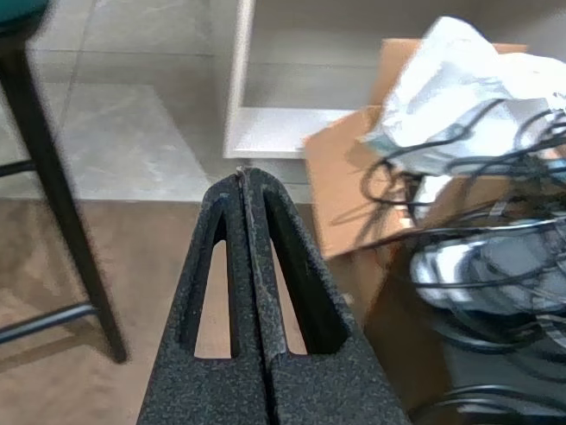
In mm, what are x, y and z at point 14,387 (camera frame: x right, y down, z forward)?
(-394, 258, 768)

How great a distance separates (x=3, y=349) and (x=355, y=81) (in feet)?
3.161

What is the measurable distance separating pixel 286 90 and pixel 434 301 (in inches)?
29.52

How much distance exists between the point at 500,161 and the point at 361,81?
2.211 ft

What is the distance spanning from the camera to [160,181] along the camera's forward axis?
3.748ft

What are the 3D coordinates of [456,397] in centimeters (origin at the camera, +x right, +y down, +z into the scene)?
(17.9, 19.5, 61.7)

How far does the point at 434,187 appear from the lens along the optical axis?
0.892m

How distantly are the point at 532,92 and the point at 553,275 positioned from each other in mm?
248

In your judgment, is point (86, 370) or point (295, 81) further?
point (295, 81)

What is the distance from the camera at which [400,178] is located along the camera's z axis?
0.930m

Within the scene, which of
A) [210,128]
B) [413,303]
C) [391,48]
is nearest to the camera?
[413,303]

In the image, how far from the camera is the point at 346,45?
54.49 inches

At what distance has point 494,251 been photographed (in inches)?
26.92

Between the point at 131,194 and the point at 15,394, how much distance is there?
0.455 m

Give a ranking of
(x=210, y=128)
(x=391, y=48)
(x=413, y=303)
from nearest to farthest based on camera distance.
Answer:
1. (x=413, y=303)
2. (x=391, y=48)
3. (x=210, y=128)

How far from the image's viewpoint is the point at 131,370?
2.695ft

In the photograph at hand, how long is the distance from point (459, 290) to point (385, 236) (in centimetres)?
18.5

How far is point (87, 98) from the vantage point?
1305 mm

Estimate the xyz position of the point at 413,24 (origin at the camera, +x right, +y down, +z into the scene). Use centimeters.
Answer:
(30.0, -44.0, 135.8)

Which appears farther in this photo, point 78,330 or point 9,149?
point 9,149

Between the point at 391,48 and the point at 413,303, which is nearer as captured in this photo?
the point at 413,303

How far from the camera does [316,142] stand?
1.048 metres

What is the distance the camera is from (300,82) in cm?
132.8
